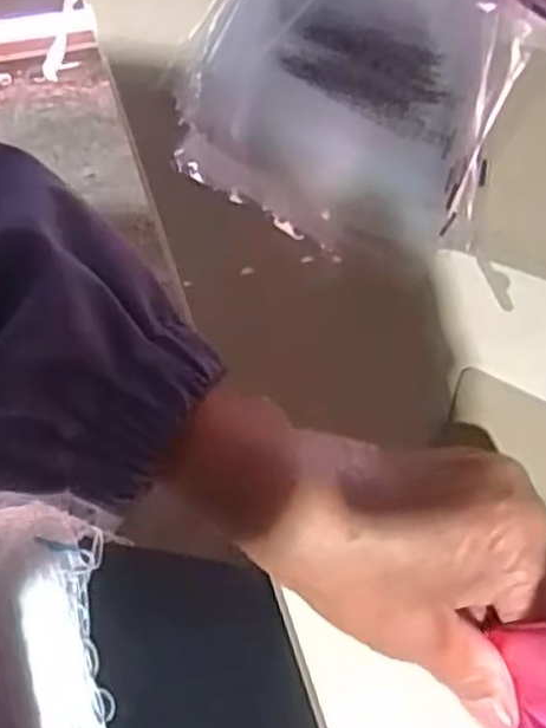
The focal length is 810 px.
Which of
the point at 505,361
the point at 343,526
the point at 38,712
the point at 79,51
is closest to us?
the point at 343,526

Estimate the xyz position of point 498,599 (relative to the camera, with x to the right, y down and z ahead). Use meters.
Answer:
(0.067, 0.071, 0.252)

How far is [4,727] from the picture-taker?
422 millimetres

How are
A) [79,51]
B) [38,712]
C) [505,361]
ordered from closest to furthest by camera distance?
[505,361] → [38,712] → [79,51]

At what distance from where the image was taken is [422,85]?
39.8cm

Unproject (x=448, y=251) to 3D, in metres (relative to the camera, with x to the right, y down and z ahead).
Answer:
(0.076, -0.049, 0.364)

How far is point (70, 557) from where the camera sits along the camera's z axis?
0.458m

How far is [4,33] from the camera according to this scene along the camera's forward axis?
134.7 centimetres

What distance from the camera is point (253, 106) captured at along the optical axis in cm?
37.5

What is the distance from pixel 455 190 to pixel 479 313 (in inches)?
2.30

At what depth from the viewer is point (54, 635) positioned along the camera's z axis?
432 millimetres

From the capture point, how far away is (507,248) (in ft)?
1.224

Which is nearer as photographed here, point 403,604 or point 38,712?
point 403,604

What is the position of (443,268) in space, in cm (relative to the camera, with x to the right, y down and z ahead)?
(7.3, -4.1, 36.1)

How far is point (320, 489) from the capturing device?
24.8cm

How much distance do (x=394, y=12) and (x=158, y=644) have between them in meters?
0.365

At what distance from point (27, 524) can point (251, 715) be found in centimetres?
16.7

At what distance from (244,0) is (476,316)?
0.193 metres

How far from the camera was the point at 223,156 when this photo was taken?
14.28 inches

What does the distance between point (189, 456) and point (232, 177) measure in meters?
0.156

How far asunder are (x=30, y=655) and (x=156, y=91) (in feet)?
0.978

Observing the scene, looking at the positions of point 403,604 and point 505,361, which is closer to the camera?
point 403,604
